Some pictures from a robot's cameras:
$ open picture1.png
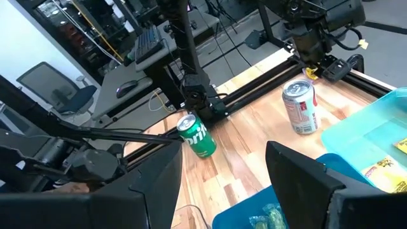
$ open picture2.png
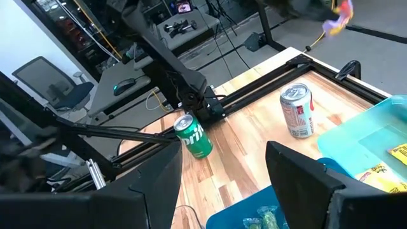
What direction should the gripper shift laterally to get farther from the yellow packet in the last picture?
Left.
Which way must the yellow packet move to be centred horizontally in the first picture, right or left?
Left.
